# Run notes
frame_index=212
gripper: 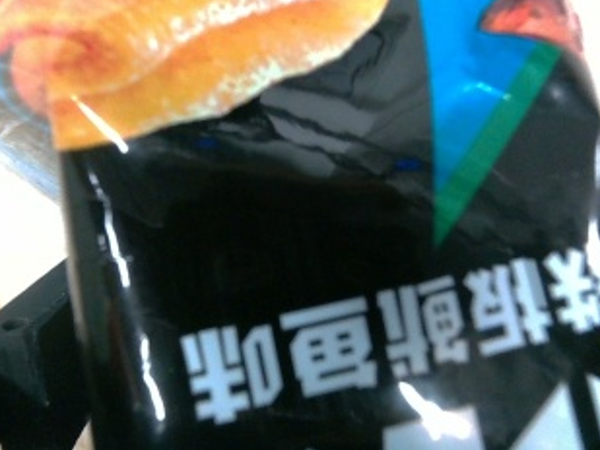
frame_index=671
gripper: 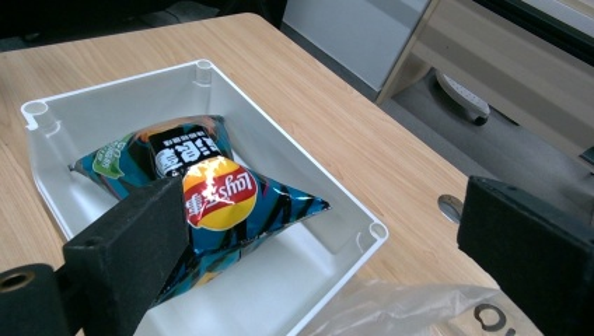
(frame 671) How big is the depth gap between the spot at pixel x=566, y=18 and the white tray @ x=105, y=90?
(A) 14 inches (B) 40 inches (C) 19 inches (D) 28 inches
D
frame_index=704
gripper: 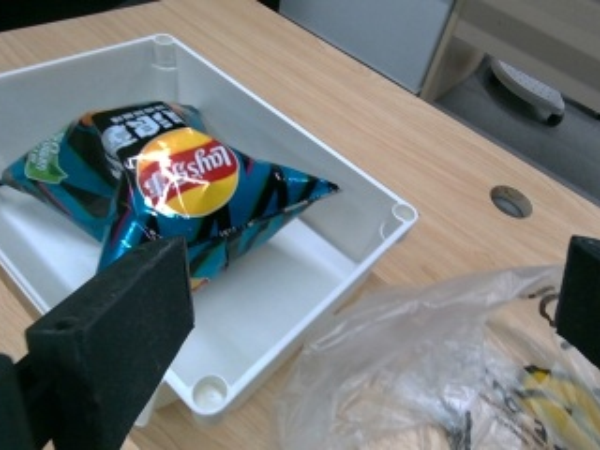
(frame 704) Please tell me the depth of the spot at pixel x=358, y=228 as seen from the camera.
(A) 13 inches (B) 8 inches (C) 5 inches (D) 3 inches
A
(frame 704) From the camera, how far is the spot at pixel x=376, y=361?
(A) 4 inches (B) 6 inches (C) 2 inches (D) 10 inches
D
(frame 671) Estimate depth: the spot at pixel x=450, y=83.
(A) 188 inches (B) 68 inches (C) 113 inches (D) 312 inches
B
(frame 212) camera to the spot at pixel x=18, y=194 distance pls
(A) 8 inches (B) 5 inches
B
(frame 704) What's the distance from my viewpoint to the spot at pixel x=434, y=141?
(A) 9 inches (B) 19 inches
B
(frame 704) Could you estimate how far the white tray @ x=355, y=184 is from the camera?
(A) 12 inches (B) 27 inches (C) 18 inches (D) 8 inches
A
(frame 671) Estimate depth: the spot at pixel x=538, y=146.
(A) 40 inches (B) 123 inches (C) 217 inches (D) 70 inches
D
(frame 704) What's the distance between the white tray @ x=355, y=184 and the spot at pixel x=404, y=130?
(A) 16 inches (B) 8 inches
B
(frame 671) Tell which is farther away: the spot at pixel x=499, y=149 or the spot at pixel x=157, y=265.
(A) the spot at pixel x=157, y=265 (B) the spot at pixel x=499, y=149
B
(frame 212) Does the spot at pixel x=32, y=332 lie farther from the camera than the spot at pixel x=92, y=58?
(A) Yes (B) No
A
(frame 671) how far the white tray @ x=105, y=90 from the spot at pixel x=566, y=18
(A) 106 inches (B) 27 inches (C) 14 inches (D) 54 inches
D
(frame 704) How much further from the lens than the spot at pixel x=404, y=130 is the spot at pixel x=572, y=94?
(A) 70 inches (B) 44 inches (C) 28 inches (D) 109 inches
C
